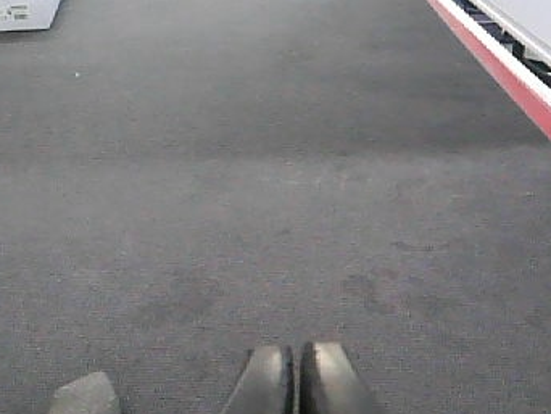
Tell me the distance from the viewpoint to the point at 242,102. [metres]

Approximately 0.789 metres.

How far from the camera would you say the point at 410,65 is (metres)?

Around 0.904 metres.

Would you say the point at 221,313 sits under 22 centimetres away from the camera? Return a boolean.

False

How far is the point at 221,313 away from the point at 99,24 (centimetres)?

The distance is about 75.9 centimetres.

